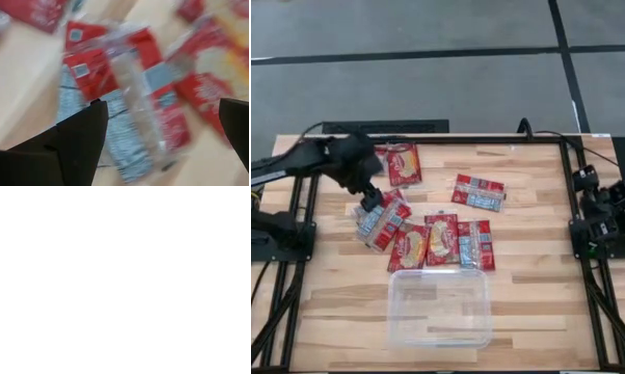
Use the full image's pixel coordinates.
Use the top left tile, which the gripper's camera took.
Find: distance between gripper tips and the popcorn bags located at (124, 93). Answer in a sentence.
From the end effector fingertips to the popcorn bags located at (124, 93) it is 152 millimeters.

